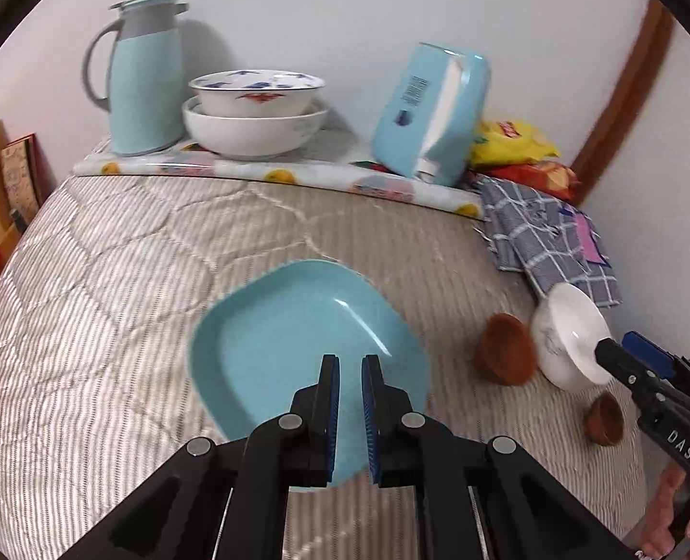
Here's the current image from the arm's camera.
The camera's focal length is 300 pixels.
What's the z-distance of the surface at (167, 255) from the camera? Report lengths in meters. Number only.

0.250

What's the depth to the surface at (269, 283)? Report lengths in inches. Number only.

8.4

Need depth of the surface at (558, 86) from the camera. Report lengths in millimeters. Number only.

372

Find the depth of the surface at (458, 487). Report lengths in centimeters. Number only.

5.0

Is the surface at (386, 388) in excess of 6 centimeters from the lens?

yep

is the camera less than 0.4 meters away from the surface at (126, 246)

yep

